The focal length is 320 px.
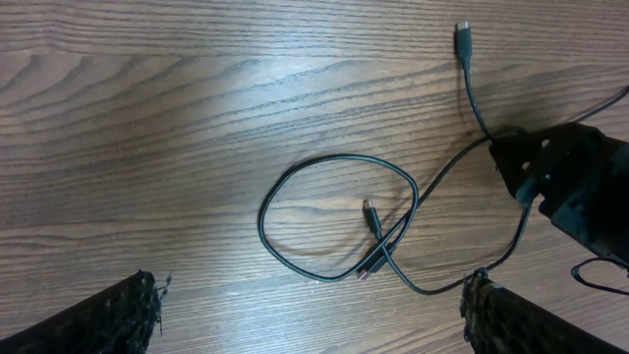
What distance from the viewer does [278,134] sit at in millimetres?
266

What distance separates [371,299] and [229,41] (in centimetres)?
27.3

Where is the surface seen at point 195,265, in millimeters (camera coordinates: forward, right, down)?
(272, -103, 75)

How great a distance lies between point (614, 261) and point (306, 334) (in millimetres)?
256

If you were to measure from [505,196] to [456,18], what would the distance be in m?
0.191

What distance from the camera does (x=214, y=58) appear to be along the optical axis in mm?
241

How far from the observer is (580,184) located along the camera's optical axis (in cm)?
21.1

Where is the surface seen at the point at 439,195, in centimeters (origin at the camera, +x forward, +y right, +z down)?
(32.1, 12.5, 1.7)

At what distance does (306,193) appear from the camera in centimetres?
28.4

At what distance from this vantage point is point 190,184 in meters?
0.257

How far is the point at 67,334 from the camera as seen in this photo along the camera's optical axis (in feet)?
0.204

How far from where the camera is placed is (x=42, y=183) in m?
0.230

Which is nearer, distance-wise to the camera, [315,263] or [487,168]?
[315,263]

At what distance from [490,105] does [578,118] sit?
4.66 inches

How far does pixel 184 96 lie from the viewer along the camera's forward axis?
241 mm

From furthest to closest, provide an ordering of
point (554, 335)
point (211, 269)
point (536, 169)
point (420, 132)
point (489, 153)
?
1. point (489, 153)
2. point (420, 132)
3. point (211, 269)
4. point (536, 169)
5. point (554, 335)

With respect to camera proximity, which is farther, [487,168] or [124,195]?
[487,168]

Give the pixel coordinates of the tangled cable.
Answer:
[343,158]
